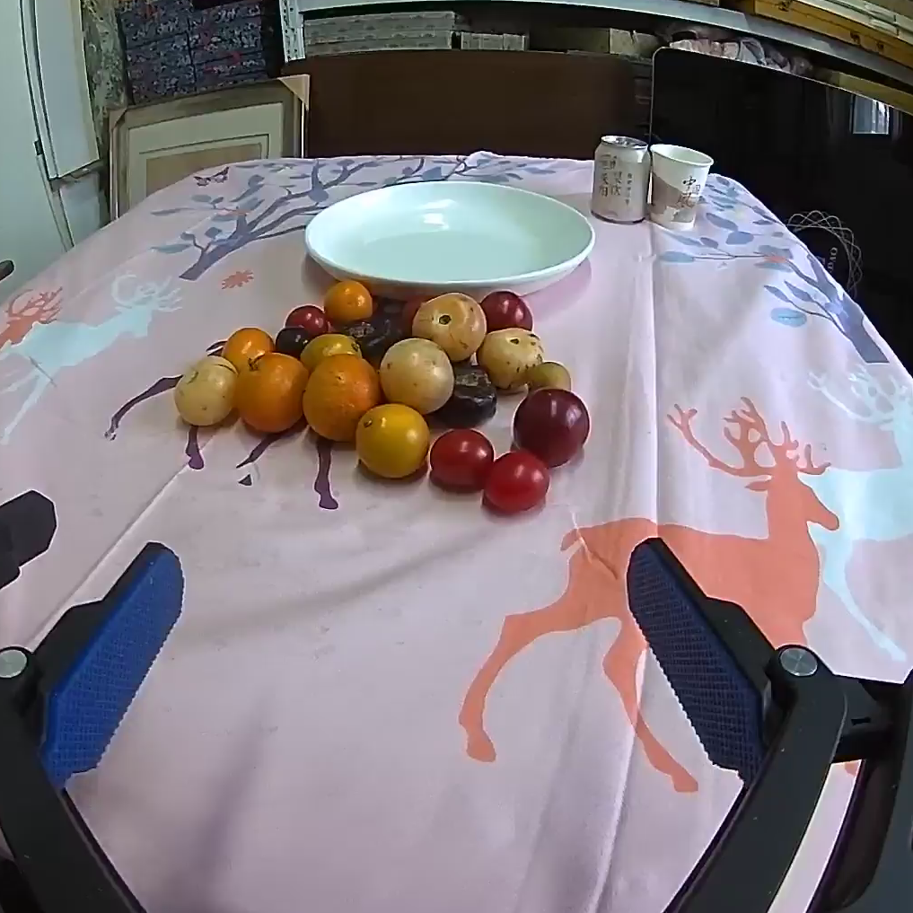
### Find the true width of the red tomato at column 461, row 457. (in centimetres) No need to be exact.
3 centimetres

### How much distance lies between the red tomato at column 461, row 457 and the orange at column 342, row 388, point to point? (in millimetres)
72 millimetres

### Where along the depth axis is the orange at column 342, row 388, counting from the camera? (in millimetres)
287 millimetres

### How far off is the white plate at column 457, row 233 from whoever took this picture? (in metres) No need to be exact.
0.53 metres

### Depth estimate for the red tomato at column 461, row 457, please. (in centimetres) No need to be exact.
27 centimetres

